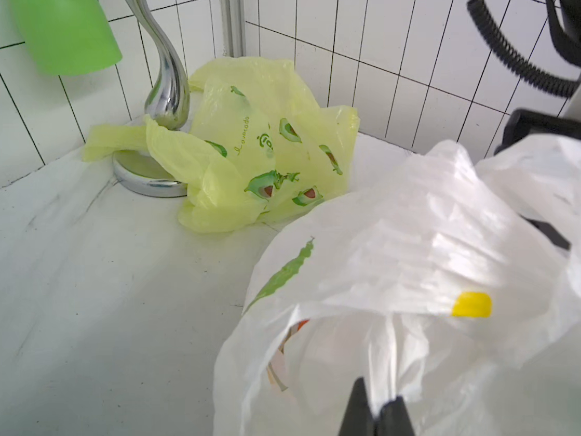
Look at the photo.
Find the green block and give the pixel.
I don't see a green block.
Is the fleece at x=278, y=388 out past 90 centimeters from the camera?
No fleece in view, so I can't say.
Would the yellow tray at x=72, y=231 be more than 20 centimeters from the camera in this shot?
This photo doesn't show any yellow tray.
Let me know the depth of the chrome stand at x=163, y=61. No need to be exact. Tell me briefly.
In camera coordinates, the chrome stand at x=163, y=61 has a depth of 45 centimeters.
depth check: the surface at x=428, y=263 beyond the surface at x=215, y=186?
Nope
